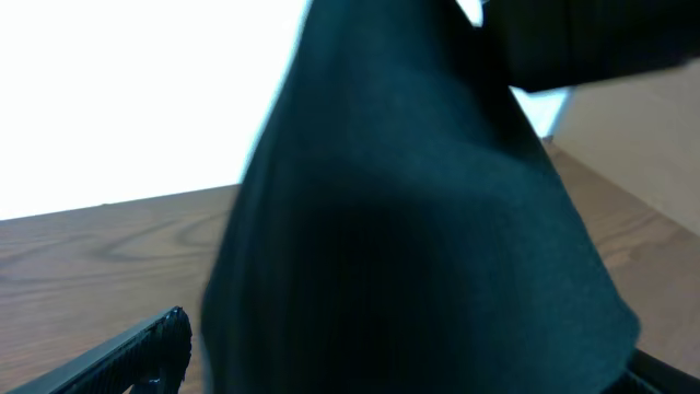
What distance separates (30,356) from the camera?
1.126ft

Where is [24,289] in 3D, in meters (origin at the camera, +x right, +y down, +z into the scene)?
(-0.371, 0.104, 0.397)

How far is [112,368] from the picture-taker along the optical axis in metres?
0.066

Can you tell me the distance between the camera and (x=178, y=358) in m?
0.090

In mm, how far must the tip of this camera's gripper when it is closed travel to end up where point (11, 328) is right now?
451

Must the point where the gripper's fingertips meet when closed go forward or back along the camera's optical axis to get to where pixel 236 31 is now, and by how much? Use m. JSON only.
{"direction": "forward", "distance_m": 0.363}

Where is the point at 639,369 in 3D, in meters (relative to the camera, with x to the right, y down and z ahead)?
(0.050, 0.030, 0.061)

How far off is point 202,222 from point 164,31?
0.252 metres

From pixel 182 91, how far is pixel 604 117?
2.527ft

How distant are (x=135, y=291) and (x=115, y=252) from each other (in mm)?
77

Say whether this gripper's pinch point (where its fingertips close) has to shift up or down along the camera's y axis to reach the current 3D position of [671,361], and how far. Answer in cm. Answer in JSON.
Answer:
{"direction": "down", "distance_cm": 15.6}

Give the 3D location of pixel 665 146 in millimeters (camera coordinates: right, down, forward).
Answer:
(553, -91, 622)

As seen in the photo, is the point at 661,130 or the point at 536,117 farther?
the point at 536,117

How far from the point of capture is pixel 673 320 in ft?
1.498

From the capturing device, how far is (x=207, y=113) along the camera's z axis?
19.82 inches

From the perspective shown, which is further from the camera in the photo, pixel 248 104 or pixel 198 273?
pixel 248 104

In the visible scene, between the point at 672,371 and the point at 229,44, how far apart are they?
1.683ft

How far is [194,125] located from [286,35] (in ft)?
0.593

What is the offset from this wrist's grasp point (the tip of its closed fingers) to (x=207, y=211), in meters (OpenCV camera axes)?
(-0.217, -0.013, 0.433)

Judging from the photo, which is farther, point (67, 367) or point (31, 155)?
point (31, 155)

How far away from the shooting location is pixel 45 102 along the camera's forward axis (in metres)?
0.421

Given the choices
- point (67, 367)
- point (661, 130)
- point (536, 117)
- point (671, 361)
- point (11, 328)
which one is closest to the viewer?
point (67, 367)

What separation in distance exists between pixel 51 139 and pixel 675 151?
956 mm

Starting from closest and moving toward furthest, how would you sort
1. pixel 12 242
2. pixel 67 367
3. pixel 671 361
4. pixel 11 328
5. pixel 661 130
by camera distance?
pixel 67 367
pixel 11 328
pixel 671 361
pixel 12 242
pixel 661 130

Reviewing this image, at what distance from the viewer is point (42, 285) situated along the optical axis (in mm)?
404

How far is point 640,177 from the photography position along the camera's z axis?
0.669 meters

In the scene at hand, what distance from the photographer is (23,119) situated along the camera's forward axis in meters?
0.423
